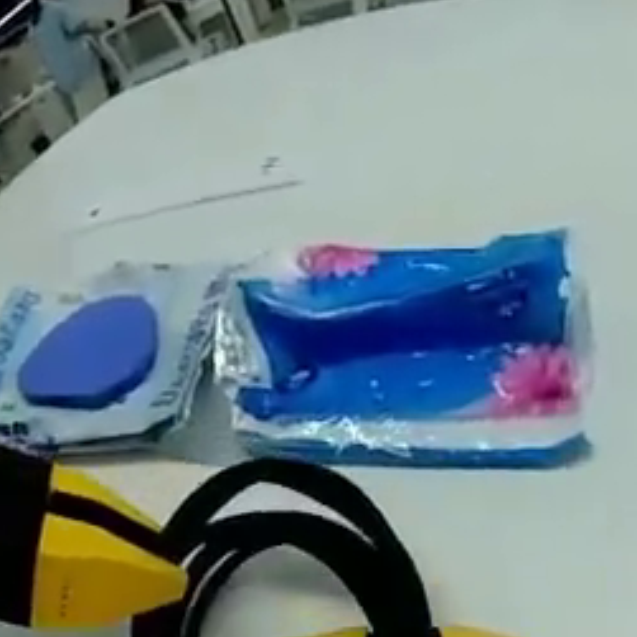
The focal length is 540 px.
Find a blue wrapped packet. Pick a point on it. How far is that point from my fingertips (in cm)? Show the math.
Where the fingertips would meet: pixel (436, 605), depth: about 12.8 cm
Blue wrapped packet: pixel (402, 343), depth: about 19.6 cm
Forward = object depth - fingertip depth = 19.6 - 12.8 = 6.8 cm
Right of the fingertips: about -0.7 cm
Down from the fingertips: about -7.1 cm
Total distance = sqrt(forward^2 + right^2 + down^2) = sqrt(6.8^2 + (-0.7)^2 + (-7.1)^2) = 9.9 cm
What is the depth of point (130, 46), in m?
2.279
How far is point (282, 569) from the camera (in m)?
0.163
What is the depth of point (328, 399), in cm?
19.6
